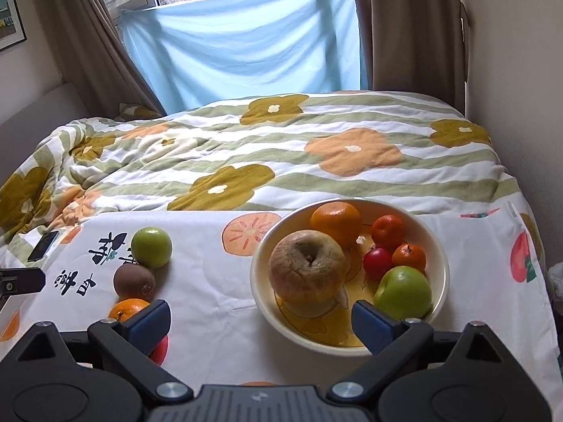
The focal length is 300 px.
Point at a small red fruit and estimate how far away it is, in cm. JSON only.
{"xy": [377, 263], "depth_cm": 28.5}
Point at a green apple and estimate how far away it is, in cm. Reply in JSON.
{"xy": [404, 293], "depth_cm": 22.7}
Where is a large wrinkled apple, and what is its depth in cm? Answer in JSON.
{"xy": [307, 263], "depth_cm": 25.8}
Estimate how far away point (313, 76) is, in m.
1.43
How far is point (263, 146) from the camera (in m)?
0.95
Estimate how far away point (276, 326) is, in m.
0.25
